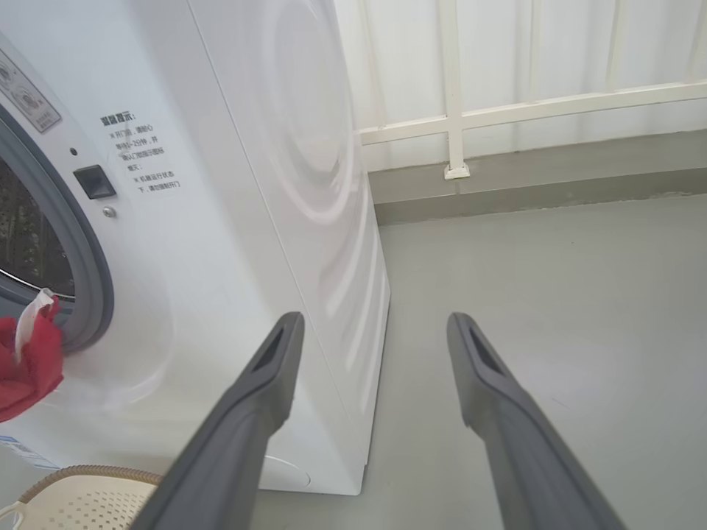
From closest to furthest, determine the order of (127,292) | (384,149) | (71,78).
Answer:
(71,78), (127,292), (384,149)

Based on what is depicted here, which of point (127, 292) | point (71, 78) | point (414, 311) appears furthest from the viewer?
point (414, 311)

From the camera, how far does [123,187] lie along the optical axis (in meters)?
0.230

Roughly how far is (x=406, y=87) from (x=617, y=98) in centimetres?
57.9

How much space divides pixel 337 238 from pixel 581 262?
0.625 metres

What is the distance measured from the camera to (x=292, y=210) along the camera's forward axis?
1.073 ft

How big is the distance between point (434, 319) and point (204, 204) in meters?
0.591

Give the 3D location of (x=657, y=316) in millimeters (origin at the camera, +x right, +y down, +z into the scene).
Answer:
(547, 92, 615)

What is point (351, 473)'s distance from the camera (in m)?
0.428

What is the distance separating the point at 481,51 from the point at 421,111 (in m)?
0.221

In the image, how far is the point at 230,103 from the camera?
0.816 feet

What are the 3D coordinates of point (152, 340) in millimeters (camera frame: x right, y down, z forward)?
(-193, 73, 344)

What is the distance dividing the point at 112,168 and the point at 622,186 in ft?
3.685

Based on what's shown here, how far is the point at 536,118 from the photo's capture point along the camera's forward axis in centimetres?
103.8

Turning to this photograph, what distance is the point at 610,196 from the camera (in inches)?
37.56

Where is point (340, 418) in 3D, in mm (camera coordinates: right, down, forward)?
(-15, 178, 404)

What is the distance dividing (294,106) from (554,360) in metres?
0.558

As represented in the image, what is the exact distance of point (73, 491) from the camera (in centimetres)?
45.6

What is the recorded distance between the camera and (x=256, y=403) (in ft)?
0.244

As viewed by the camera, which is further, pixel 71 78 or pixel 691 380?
pixel 691 380

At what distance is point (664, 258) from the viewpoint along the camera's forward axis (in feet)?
2.412

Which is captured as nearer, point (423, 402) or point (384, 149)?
point (423, 402)

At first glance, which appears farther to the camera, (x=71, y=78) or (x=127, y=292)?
(x=127, y=292)
